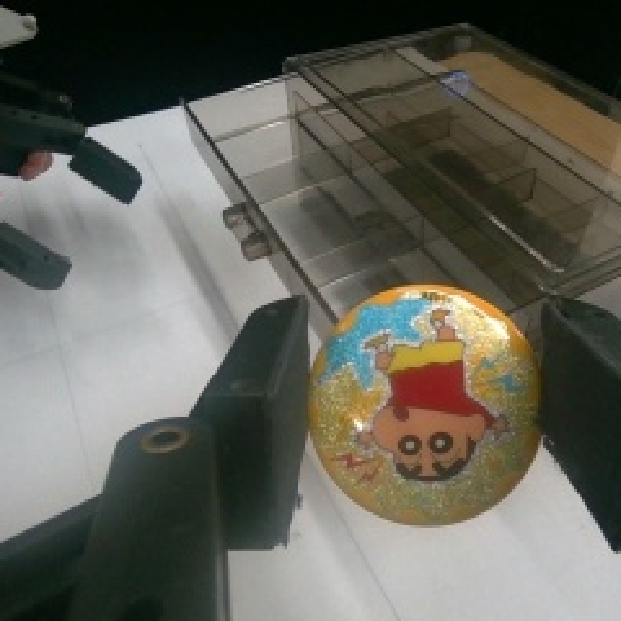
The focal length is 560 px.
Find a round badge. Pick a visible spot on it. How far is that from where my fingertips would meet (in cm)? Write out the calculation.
Where the fingertips would meet: pixel (421, 342), depth ~ 11.2 cm
Round badge: pixel (425, 433), depth ~ 8.3 cm
Forward = object depth - fingertip depth = 8.3 - 11.2 = -2.9 cm
Right of the fingertips ~ -0.2 cm
Down from the fingertips ~ 1.2 cm
Total distance = sqrt(forward**2 + right**2 + down**2) = sqrt((-2.9)**2 + (-0.2)**2 + 1.2**2) = 3.1 cm
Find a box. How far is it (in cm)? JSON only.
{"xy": [420, 161], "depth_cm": 24.2}
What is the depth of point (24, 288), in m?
0.344
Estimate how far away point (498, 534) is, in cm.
23.7
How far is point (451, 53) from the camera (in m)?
0.359
